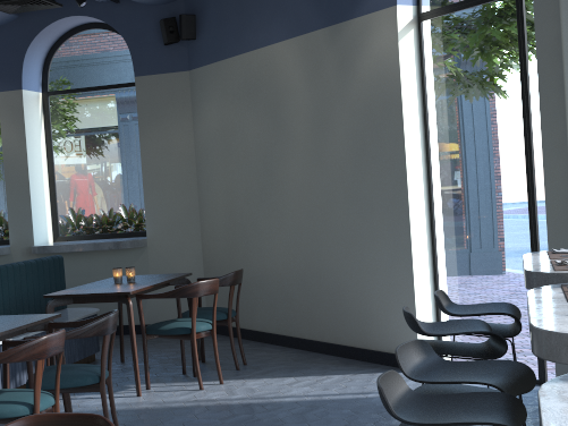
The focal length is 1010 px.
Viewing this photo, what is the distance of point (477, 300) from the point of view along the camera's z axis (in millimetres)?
7226

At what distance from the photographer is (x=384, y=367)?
7706 mm

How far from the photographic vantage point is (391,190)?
761cm

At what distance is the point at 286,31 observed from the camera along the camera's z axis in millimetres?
8658

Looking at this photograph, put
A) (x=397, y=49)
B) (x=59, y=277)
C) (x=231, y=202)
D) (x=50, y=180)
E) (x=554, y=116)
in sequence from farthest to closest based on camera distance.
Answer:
(x=50, y=180) > (x=231, y=202) > (x=59, y=277) > (x=397, y=49) > (x=554, y=116)

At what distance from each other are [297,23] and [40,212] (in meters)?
3.97

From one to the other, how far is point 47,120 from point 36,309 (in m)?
3.17

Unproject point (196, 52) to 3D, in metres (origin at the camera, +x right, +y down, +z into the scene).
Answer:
(-0.88, -1.60, 10.05)

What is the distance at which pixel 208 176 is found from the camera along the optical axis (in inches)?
395

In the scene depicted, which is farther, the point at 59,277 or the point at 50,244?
the point at 50,244

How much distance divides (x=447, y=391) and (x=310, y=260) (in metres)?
5.19

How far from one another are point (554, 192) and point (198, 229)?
15.5ft

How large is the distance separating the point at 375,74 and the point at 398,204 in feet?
3.29

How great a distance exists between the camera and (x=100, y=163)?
433 inches

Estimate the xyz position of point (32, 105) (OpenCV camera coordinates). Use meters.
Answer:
(-2.75, -1.17, 10.84)

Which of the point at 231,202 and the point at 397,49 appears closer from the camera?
the point at 397,49

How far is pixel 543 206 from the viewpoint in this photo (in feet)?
21.8

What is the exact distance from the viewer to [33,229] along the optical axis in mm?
10670

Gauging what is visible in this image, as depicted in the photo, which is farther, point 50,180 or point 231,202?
point 50,180

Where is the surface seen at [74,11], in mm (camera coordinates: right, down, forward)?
(-2203, -2116, 10461)

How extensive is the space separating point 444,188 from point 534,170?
873 millimetres

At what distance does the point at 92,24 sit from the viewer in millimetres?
10929

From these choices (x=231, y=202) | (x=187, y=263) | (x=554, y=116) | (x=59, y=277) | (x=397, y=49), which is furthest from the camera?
(x=187, y=263)
